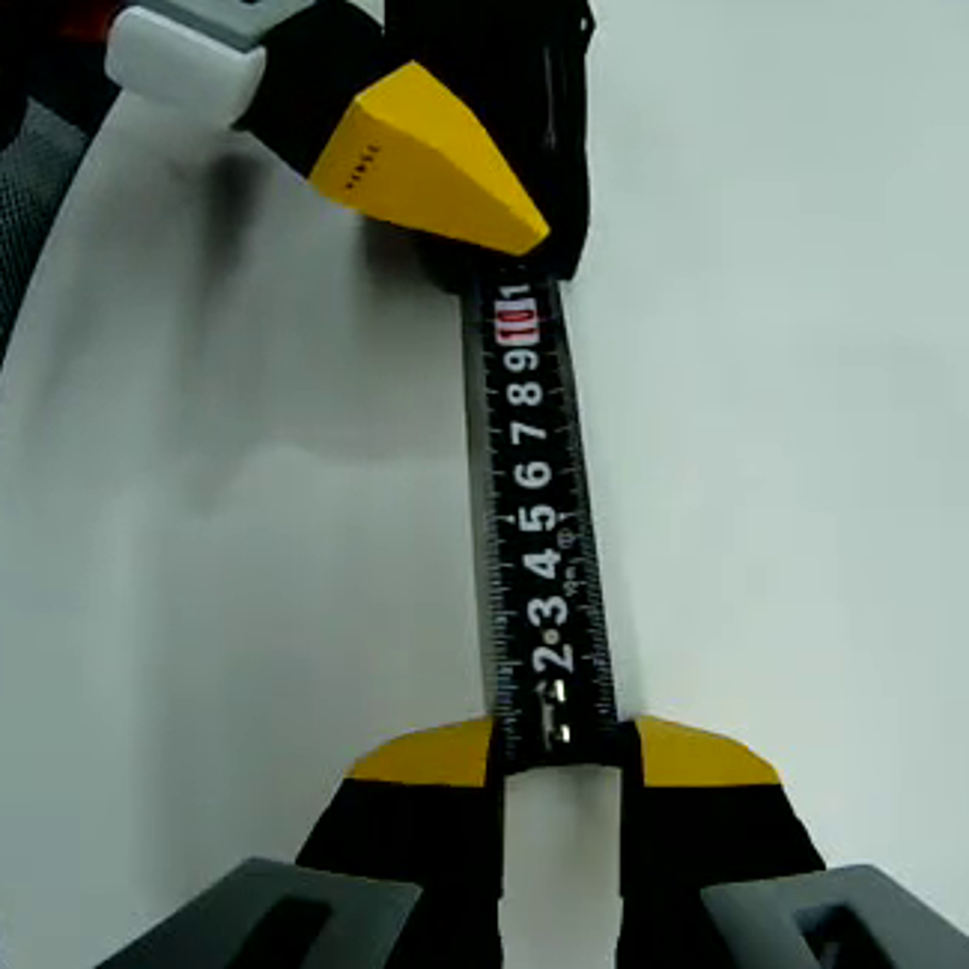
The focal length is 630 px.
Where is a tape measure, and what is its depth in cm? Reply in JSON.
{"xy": [547, 648], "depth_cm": 11.1}
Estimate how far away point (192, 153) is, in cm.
21.4
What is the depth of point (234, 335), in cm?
17.3
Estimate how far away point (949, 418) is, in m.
0.15
